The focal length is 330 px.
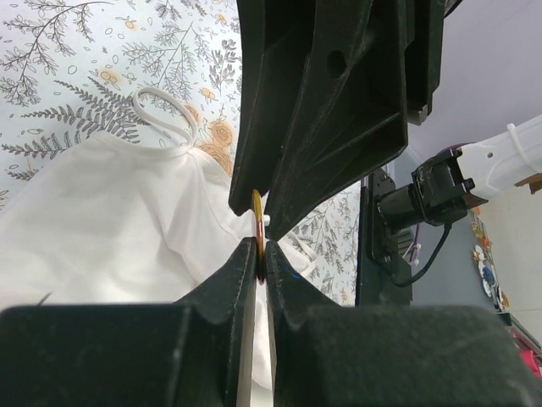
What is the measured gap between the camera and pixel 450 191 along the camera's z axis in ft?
1.404

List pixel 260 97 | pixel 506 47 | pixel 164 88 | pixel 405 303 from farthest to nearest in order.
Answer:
pixel 506 47, pixel 405 303, pixel 164 88, pixel 260 97

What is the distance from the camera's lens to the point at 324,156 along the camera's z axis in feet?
0.468

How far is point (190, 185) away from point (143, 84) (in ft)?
0.372

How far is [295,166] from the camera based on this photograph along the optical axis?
0.452 ft

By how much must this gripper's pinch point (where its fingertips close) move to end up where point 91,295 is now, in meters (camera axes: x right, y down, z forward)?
(-0.112, 0.040, 0.066)

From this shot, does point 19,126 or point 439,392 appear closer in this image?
point 439,392

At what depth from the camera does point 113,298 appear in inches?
8.81

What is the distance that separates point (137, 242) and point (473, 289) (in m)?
0.734

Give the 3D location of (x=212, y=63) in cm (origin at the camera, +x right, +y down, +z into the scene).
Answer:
(-6.1, -17.1, 39.5)

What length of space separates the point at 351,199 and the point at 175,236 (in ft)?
0.996

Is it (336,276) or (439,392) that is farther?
(336,276)

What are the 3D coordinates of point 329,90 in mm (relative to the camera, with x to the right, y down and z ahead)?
(23, -42, 119)

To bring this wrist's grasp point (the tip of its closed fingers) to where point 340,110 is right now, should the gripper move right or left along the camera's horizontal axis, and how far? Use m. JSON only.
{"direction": "right", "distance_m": 0.033}

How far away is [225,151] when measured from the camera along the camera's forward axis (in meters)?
0.355

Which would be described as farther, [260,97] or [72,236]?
[72,236]

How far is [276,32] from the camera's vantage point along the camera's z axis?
0.450 ft

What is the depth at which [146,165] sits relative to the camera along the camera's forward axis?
27.1cm

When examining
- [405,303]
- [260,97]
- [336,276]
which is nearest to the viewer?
[260,97]

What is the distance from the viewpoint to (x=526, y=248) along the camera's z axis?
2.056 m

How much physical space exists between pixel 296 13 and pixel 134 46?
245mm

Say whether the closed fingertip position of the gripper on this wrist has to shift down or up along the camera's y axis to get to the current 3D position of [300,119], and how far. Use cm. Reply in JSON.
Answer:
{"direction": "up", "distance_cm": 5.2}

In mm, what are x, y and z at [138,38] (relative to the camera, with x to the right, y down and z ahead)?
(-126, -169, 331)

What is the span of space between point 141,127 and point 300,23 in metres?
0.196

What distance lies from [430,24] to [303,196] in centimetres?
8.2

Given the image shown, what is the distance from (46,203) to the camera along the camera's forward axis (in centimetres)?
21.8

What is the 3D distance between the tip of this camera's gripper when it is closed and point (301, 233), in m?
0.244
